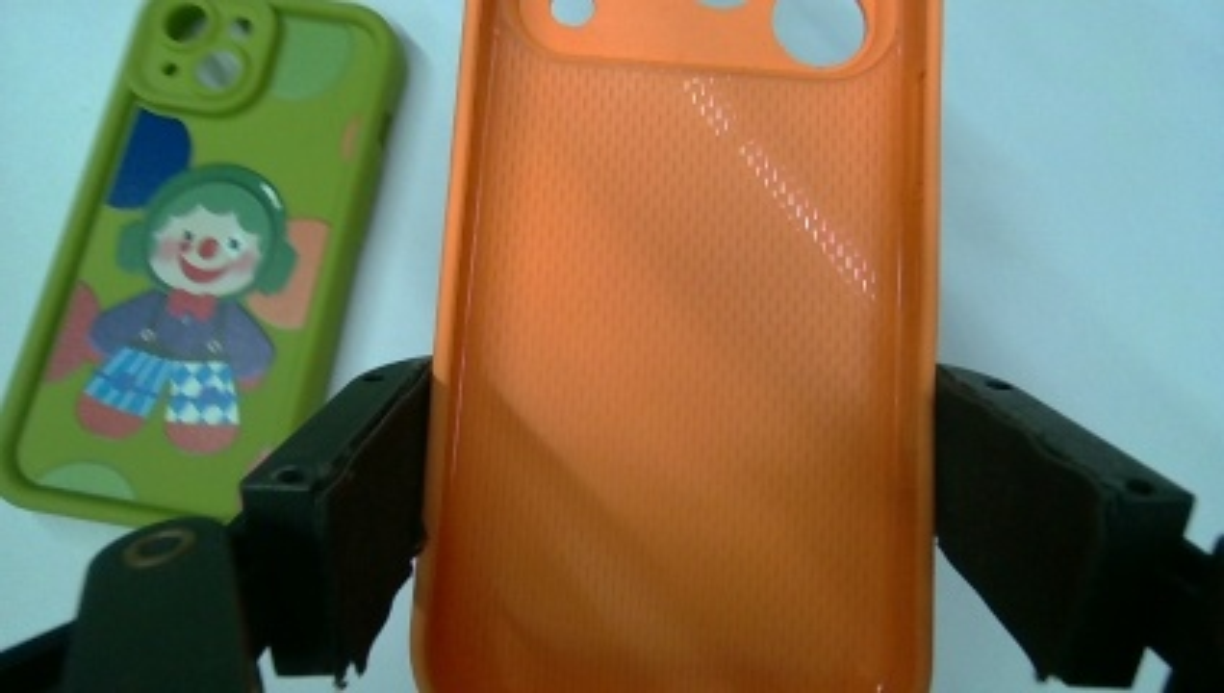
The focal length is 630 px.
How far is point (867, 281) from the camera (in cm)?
8.8
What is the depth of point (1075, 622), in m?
0.060
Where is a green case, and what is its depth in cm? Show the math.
Pixel: (171, 373)
Edge pixels: (73, 217), (344, 307)
Size in the image = √((344 − 73)² + (307 − 217)²) = 286 px
Physical size ≈ 7.7 cm
Depth = focal length × physical size ÷ size in the image = 630 × 7.7 ÷ 286 = 17.0 cm
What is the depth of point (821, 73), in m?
0.091
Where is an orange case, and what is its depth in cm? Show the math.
Pixel: (676, 512)
Edge pixels: (436, 342), (932, 350)
Size in the image = √((932 − 436)² + (350 − 342)²) = 496 px
Physical size ≈ 6.7 cm
Depth = focal length × physical size ÷ size in the image = 630 × 6.7 ÷ 496 = 8.5 cm
